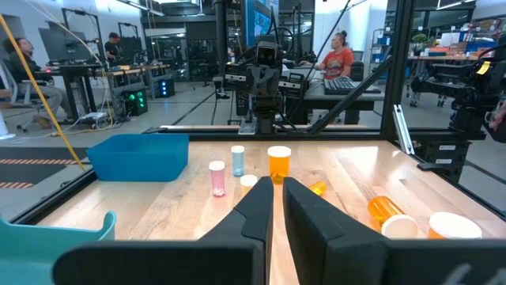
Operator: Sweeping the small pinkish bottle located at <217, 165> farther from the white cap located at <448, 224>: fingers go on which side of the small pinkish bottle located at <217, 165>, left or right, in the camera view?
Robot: right
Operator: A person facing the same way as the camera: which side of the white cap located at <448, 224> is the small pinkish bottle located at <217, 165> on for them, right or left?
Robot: left
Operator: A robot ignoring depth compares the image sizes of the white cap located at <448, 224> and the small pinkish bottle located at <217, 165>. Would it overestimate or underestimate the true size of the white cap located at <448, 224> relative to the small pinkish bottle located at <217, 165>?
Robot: overestimate
